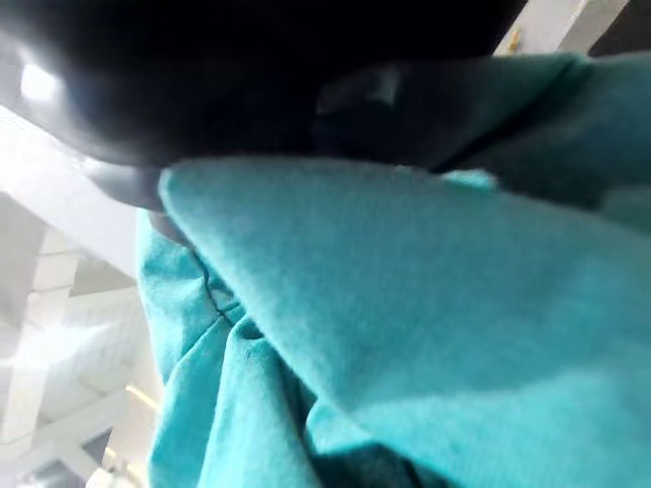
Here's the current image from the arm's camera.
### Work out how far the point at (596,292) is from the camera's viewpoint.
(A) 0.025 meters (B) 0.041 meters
(B)

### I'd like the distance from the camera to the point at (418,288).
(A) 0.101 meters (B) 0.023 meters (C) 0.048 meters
(C)

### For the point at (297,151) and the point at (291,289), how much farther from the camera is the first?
0.020 meters.

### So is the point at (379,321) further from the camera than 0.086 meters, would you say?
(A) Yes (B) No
(B)

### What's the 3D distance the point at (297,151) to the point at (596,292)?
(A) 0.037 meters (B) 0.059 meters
(B)

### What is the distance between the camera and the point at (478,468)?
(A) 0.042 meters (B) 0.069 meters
(A)

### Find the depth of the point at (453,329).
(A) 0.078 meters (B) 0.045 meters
(B)

